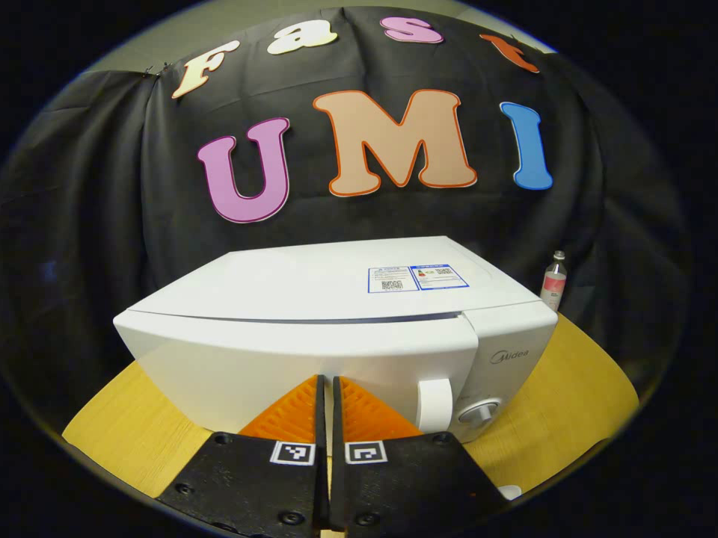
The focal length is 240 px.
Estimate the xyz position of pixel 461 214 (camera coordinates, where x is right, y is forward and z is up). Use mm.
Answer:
(250, 527, 147)

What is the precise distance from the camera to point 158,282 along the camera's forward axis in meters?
0.629

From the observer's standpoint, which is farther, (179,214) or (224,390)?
(179,214)

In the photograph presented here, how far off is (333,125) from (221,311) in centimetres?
49.8

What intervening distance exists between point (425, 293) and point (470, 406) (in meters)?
0.122

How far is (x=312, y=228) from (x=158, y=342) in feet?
1.532

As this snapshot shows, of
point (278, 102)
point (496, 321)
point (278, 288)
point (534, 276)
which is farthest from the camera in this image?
point (534, 276)

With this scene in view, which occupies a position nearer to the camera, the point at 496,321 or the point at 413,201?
the point at 496,321

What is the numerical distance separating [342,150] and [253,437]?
557 mm

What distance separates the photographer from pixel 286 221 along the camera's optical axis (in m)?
0.558

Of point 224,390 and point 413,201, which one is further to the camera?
point 413,201

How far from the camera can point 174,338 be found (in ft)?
0.420

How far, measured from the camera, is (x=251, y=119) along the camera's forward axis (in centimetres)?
45.7

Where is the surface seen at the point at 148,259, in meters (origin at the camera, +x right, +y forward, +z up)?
(-0.722, 0.589, 0.043)

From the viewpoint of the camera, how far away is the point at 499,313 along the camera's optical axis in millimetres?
136

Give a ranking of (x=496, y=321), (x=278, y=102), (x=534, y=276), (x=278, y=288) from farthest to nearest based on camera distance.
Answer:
1. (x=534, y=276)
2. (x=278, y=102)
3. (x=278, y=288)
4. (x=496, y=321)

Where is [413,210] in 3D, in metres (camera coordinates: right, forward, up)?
(0.129, 0.529, 0.153)

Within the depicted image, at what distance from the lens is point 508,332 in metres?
0.123

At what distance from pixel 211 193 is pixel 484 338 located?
0.702 meters

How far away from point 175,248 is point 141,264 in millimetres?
164

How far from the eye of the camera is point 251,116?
454mm

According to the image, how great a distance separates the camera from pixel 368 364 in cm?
12.4

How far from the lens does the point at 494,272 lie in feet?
0.655
